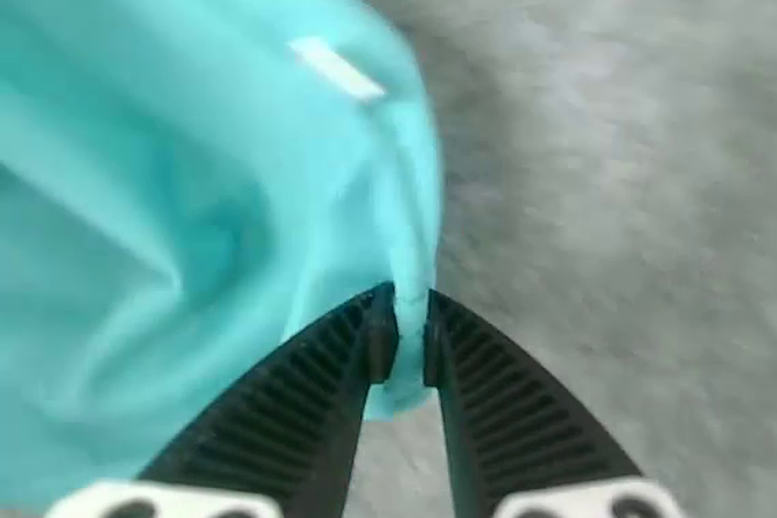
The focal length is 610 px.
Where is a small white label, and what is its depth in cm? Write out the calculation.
Pixel: (310, 49)
Opposite edges: (299, 40), (374, 99)
Size in pixels = sqrt((374 - 299)^2 + (99 - 40)^2) = 95 px
Real size: about 1.9 cm
Distance = focal length * real size / size in pixels = 610 * 1.9 / 95 = 12.2 cm
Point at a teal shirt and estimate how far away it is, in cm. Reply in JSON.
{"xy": [205, 190], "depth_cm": 14.0}
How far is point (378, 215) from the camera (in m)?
0.134
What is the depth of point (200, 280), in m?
0.141
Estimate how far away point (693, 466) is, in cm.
18.4
